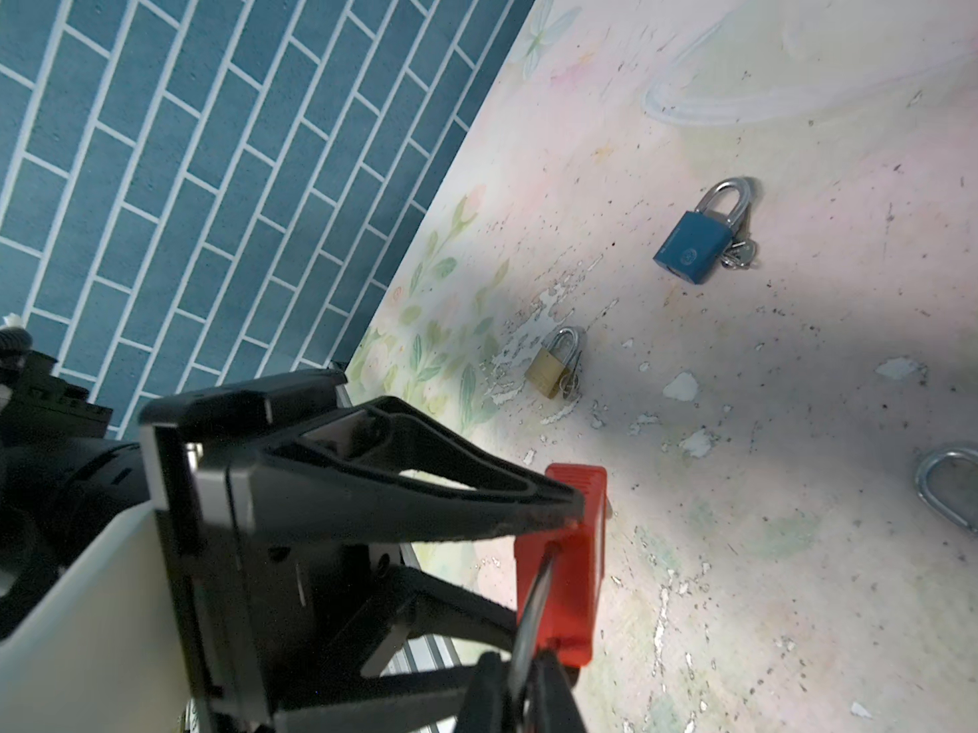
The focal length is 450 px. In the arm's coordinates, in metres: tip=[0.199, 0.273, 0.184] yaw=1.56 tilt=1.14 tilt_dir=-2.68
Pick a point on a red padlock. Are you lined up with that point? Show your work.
Red padlock: pixel (565, 632)
Spot straight below the gripper: (771, 668)
Error right in the picture ≈ -0.005 m
Error up in the picture ≈ 0.009 m
Picture right, in the arm's axes = (cos(yaw), sin(yaw)) = (cos(1.56), sin(1.56)) = (0.011, 1.000)
Picture up, in the arm's axes = (-sin(yaw), cos(yaw)) = (-1.000, 0.011)
Move = error right × picture right + error up × picture up = -0.005 × (0.011, 1.000) + 0.009 × (-1.000, 0.011) = (-0.009, -0.005) m
Target = tip + move = (0.199, 0.273) + (-0.009, -0.005) = (0.190, 0.268) m
Distance to move = √((-0.009)² + (-0.005)²) = 0.010 m
Lined up (within 0.02 m)? 0.010 < 0.02, so yes
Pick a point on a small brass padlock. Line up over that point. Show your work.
Small brass padlock: pixel (552, 372)
Spot straight below the gripper: (771, 668)
Error right in the picture ≈ -0.105 m
Error up in the picture ≈ 0.189 m
Picture right, in the arm's axes = (cos(yaw), sin(yaw)) = (cos(1.56), sin(1.56)) = (0.011, 1.000)
Picture up, in the arm's axes = (-sin(yaw), cos(yaw)) = (-1.000, 0.011)
Move = error right × picture right + error up × picture up = -0.105 × (0.011, 1.000) + 0.189 × (-1.000, 0.011) = (-0.190, -0.103) m
Target = tip + move = (0.199, 0.273) + (-0.190, -0.103) = (0.009, 0.170) m
Distance to move = √((-0.190)² + (-0.103)²) = 0.216 m
Lined up before the move (within 0.02 m)? 0.216 ≥ 0.02, so no
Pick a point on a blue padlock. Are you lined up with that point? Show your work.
Blue padlock: pixel (703, 244)
Spot straight below the gripper: (771, 668)
Error right in the picture ≈ 0.022 m (measured in the arm's xy plane; from this camera angle, the point appears left of the landing spot)
Error up in the picture ≈ 0.217 m
Picture right, in the arm's axes = (cos(yaw), sin(yaw)) = (cos(1.56), sin(1.56)) = (0.011, 1.000)
Picture up, in the arm's axes = (-sin(yaw), cos(yaw)) = (-1.000, 0.011)
Move = error right × picture right + error up × picture up = 0.022 × (0.011, 1.000) + 0.217 × (-1.000, 0.011) = (-0.217, 0.024) m
Target = tip + move = (0.199, 0.273) + (-0.217, 0.024) = (-0.018, 0.297) m
Distance to move = √((-0.217)² + 0.024²) = 0.218 m
Lined up (within 0.02 m)? 0.218 ≥ 0.02, so no
